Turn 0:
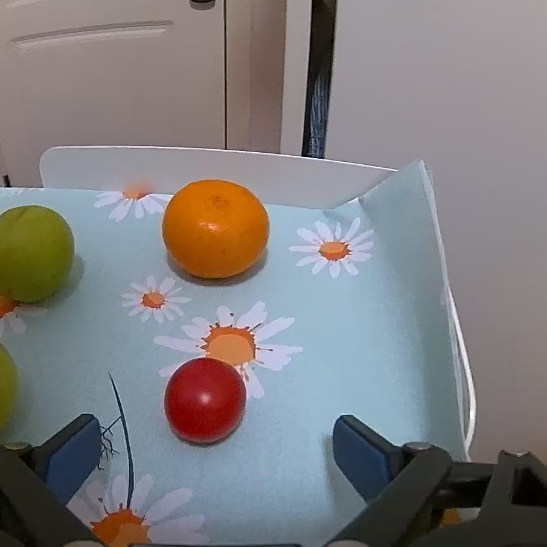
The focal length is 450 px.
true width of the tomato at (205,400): 3.2 cm
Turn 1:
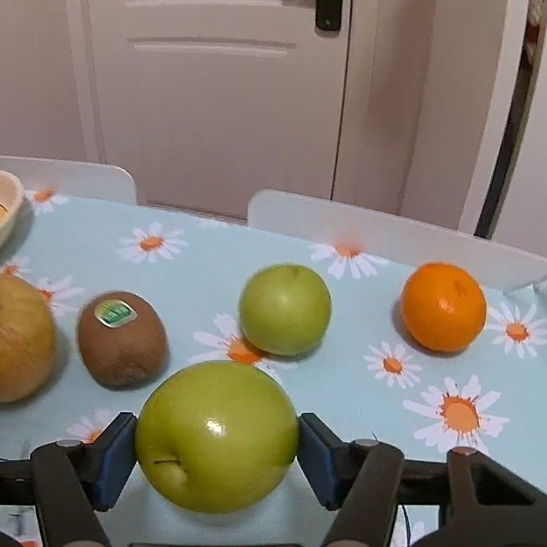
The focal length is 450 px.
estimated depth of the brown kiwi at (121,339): 22.9 cm
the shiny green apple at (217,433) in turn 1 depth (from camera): 11.5 cm
